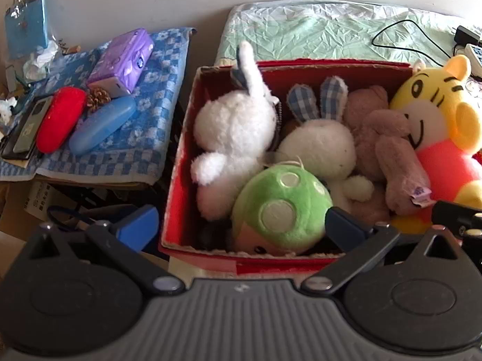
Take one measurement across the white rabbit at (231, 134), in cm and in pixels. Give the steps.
Real span ~ 14.0 cm
Endpoints: (203, 217), (256, 64)
Span in the image = sqrt((256 - 203)**2 + (217 - 64)**2) = 162 px
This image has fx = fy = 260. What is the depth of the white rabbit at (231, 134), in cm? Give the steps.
Distance from the camera = focal length * real span / span in the image = 260 * 14.0 / 162 = 22.5 cm
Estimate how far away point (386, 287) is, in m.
0.052
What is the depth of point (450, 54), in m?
0.410
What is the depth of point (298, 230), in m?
0.169
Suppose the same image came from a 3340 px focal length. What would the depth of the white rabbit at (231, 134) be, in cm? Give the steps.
Distance from the camera = focal length * real span / span in the image = 3340 * 14.0 / 162 = 288.6 cm
